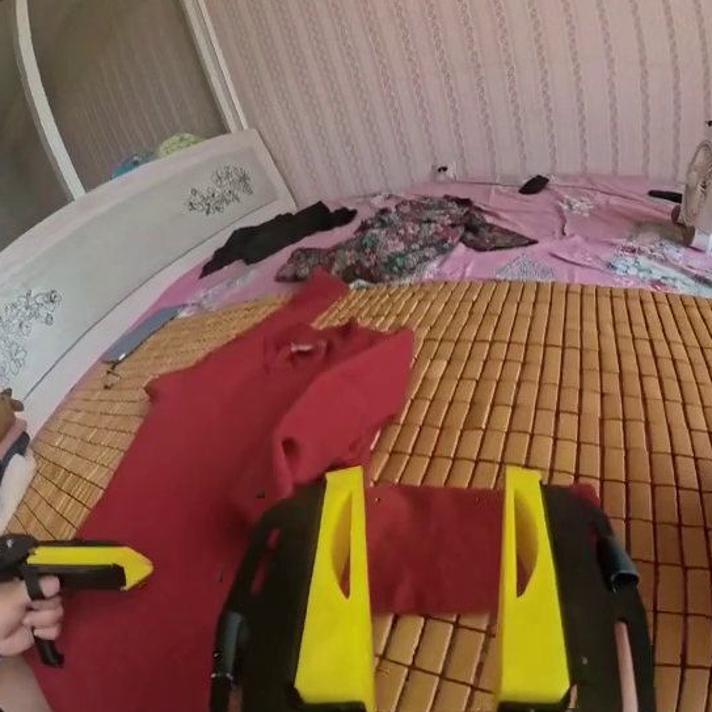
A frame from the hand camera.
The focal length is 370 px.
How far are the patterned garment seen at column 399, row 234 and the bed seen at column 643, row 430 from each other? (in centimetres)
Close to 62.4 centimetres.

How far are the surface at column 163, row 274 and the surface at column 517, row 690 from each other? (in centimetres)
Close to 159.6 centimetres.

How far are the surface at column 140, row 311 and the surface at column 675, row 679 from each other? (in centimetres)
Close to 159.6 centimetres.

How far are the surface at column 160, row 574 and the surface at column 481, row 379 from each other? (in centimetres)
Close to 41.9 centimetres.

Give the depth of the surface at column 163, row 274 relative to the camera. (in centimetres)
Depth: 137.9 centimetres.

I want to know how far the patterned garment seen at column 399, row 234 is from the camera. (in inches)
The patterned garment seen at column 399, row 234 sits about 30.7 inches away.

